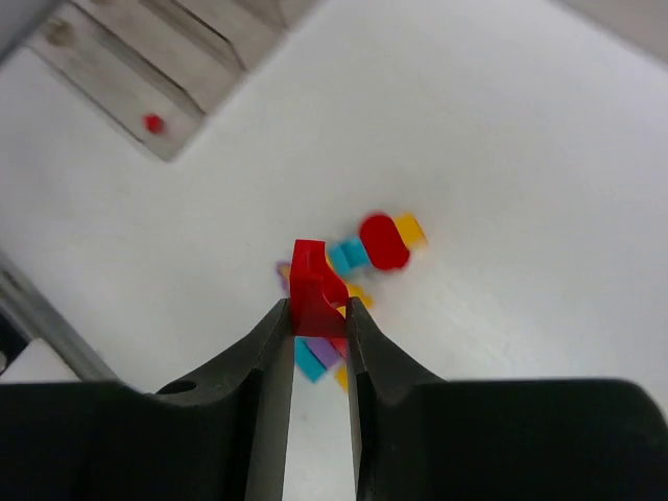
(1) Would the red lego at 315,291 be farther from the viewpoint than the organizer at 116,47? True or false?
Solution: False.
(2) Would the spot at pixel 283,89 be farther from the viewpoint than the spot at pixel 623,276? True or false?
Solution: True.
(3) Would the spot at pixel 541,129 be farther from the viewpoint than the spot at pixel 67,50? True or false?
Solution: False.
(4) Would the spot at pixel 6,144 be farther from the viewpoint than the spot at pixel 199,354? True or false?
Solution: True.
